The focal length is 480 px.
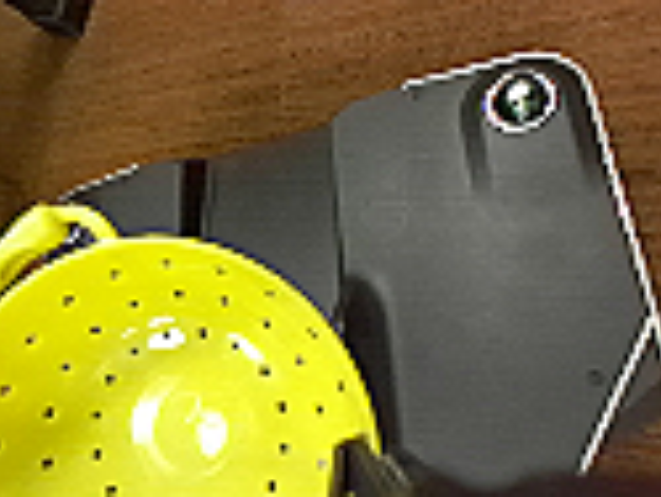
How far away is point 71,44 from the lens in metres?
0.99

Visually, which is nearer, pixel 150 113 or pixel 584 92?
pixel 584 92

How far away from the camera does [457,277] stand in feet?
1.34

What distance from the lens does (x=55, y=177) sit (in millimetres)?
929

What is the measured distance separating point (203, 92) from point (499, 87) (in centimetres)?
58.8

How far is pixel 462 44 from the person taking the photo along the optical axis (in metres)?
0.71

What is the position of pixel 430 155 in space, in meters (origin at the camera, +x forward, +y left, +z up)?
(0.445, -0.091, 0.085)

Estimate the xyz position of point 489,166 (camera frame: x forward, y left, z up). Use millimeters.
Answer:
(423, -136, 71)

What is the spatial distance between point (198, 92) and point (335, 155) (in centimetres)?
48.9

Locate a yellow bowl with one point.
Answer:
(145, 399)

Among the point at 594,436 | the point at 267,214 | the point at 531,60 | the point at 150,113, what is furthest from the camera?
the point at 150,113

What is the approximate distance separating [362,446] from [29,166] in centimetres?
109.3

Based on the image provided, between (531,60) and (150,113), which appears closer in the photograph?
(531,60)

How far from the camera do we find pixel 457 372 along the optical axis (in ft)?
1.28

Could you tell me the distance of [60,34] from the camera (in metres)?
1.00

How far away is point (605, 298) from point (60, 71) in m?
1.07

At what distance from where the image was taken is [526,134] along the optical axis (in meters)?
0.42

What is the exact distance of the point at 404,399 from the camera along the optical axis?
396 millimetres
